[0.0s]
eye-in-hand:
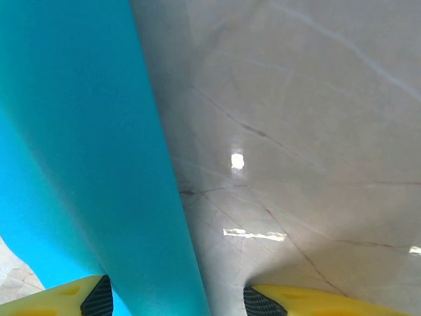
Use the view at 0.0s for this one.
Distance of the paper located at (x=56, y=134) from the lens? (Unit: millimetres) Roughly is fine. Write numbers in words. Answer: sixty-two millimetres
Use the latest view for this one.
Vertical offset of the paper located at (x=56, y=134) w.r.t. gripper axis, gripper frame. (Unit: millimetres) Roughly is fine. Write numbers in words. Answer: fifty-four millimetres up
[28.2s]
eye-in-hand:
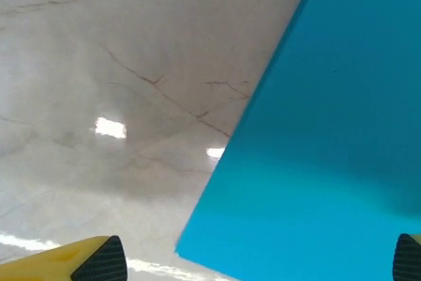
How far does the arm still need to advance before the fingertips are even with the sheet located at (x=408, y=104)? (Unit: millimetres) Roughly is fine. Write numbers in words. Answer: eighteen millimetres
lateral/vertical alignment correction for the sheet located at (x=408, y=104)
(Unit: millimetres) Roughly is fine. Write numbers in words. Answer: thirty-eight millimetres to the right and thirty-three millimetres up
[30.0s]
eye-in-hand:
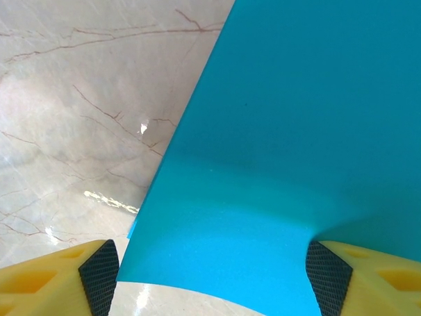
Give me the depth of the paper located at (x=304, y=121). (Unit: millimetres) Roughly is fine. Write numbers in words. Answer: seventy-three millimetres
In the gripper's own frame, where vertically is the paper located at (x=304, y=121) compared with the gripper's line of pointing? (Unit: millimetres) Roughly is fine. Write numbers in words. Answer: forty-seven millimetres up
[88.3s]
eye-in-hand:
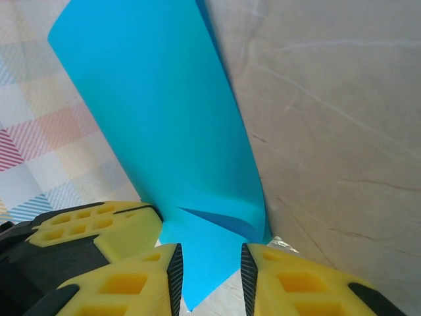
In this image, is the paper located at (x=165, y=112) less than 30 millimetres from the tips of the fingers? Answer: no
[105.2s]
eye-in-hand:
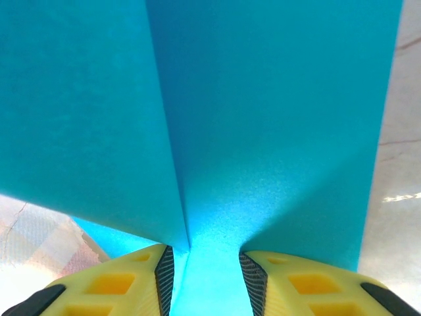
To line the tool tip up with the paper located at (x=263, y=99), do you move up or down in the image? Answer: up
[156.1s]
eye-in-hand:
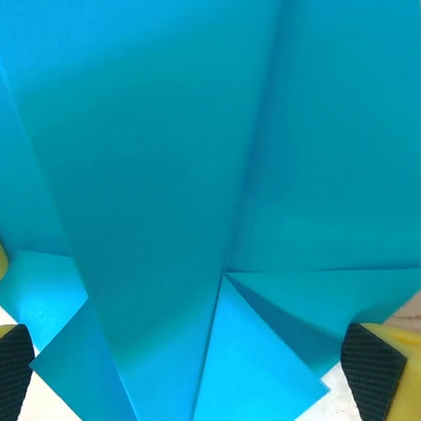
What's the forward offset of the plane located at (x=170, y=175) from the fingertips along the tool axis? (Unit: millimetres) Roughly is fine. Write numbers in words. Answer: sixteen millimetres
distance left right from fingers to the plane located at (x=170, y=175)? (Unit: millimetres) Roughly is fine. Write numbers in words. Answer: five millimetres to the left
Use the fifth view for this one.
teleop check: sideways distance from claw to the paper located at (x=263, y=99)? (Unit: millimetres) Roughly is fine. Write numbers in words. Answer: eleven millimetres to the right
